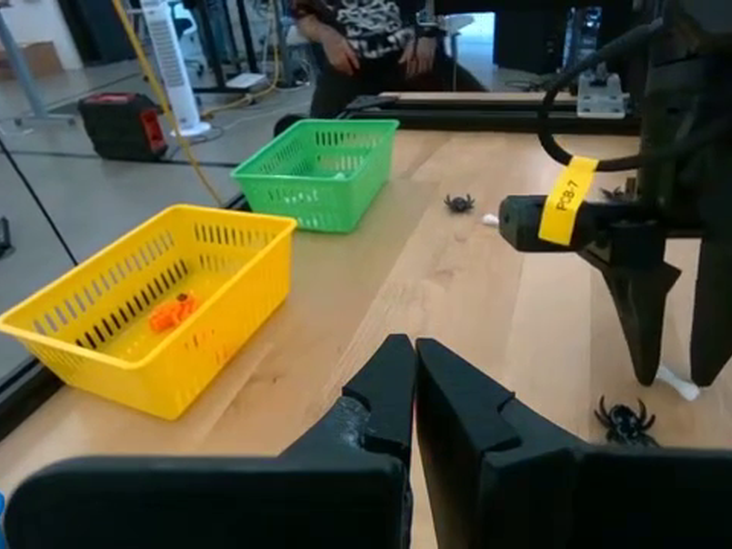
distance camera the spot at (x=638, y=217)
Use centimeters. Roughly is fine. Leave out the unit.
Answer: 22
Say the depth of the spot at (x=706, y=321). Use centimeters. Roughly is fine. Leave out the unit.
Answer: 23
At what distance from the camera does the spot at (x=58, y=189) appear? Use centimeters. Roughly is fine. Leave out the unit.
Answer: 285
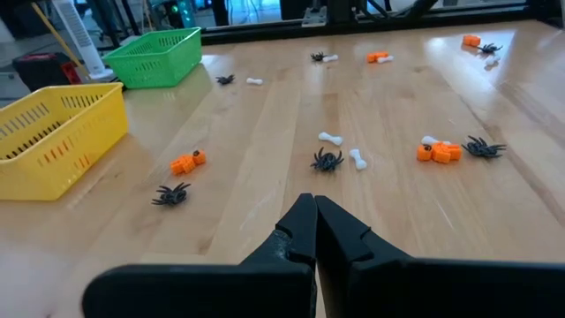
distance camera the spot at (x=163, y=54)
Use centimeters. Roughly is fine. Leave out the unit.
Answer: 42
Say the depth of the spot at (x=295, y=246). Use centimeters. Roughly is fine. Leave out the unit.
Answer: 7
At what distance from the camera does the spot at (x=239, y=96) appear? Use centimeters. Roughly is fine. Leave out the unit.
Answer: 39
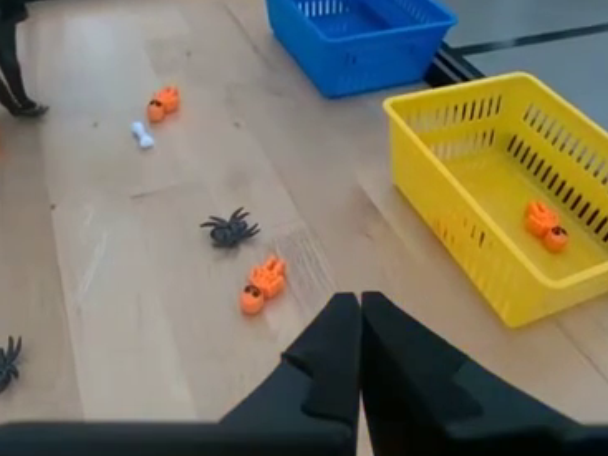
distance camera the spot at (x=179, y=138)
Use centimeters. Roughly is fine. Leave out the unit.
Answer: 38
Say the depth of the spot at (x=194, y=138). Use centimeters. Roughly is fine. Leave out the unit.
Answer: 38
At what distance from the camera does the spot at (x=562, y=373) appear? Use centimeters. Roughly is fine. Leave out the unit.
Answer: 27
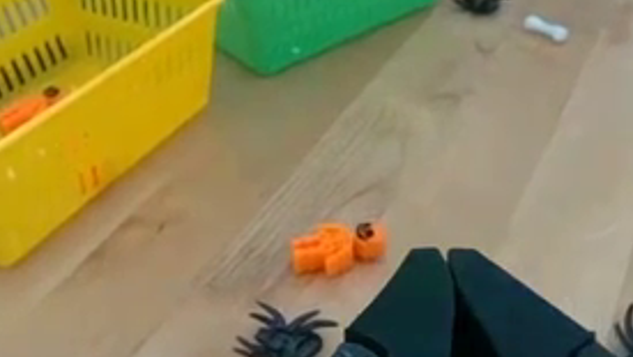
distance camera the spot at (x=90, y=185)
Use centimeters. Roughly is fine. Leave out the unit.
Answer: 31
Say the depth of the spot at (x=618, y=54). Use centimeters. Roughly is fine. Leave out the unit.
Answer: 38
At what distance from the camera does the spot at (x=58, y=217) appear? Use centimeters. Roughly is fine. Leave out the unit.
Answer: 30
